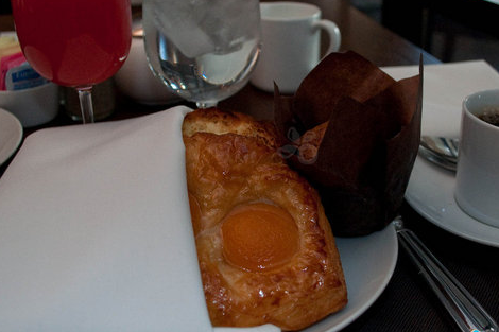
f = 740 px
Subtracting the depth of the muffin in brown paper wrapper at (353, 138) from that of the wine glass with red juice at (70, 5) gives 94 mm.
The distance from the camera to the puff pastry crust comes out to 406 mm.
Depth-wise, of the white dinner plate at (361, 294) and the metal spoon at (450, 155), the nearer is the white dinner plate.
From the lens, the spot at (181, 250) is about 375 mm away.
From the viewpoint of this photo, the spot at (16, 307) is 351 mm away.
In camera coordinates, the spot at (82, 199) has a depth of 399 mm.
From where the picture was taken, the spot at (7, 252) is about 373 mm away.
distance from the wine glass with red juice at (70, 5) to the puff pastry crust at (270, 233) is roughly 228 mm
